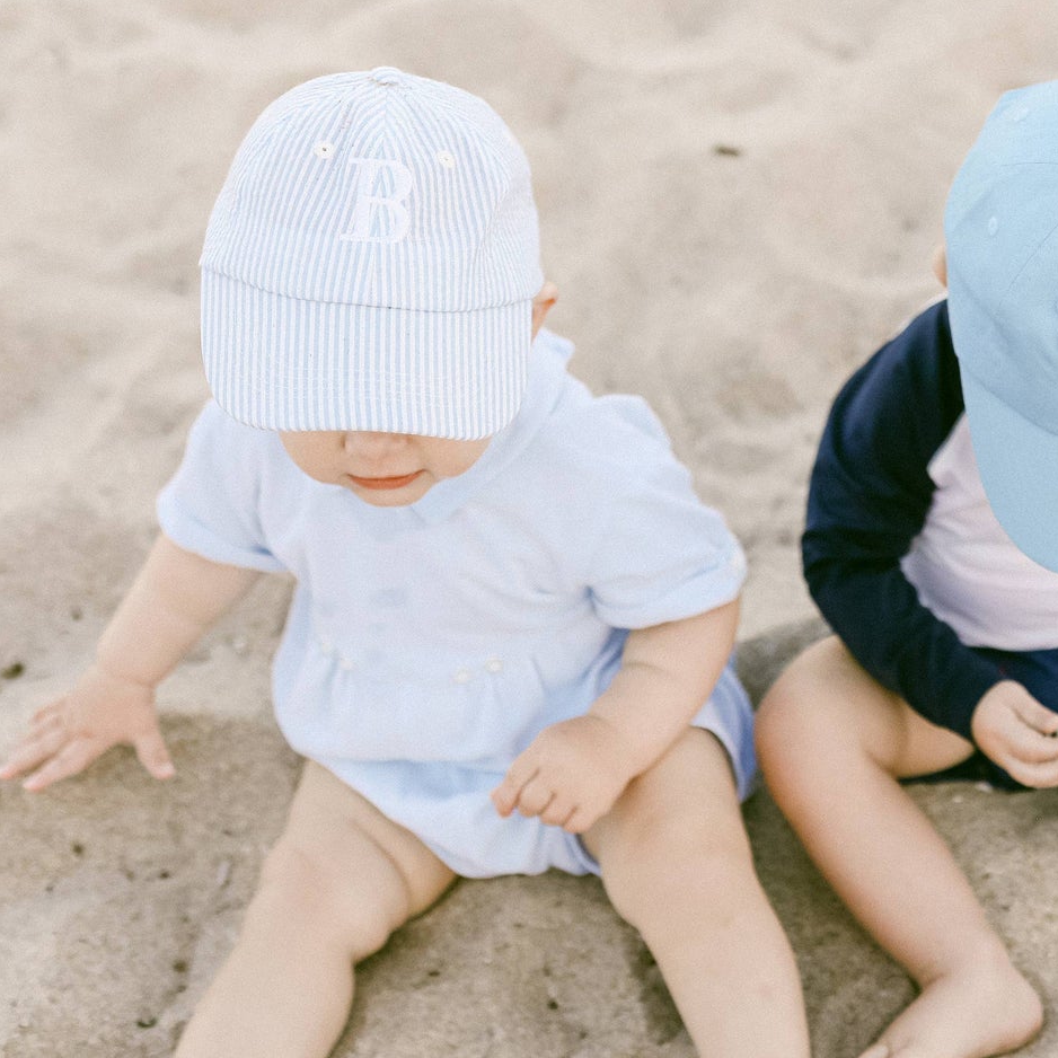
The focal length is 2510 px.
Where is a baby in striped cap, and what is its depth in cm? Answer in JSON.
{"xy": [440, 655], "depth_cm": 126.8}
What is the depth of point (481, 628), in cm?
126.1
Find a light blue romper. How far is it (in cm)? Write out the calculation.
Position in the image: (467, 600)
Endpoints: (174, 541), (741, 585)
Apparent span = sqrt((741 - 174)^2 + (585 - 541)^2) = 569 px
Physical span ≈ 28.3 cm
Depth = focal length * physical span / apparent span = 2510 * 28.3 / 569 = 124.8 cm
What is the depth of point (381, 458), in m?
1.110
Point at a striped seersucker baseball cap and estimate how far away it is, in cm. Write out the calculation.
Position in the image: (371, 262)
Endpoints: (338, 428), (410, 76)
Apparent span = sqrt((410 - 338)^2 + (428 - 76)^2) = 359 px
Physical span ≈ 15.3 cm
Depth = focal length * physical span / apparent span = 2510 * 15.3 / 359 = 107.0 cm
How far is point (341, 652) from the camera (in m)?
1.281
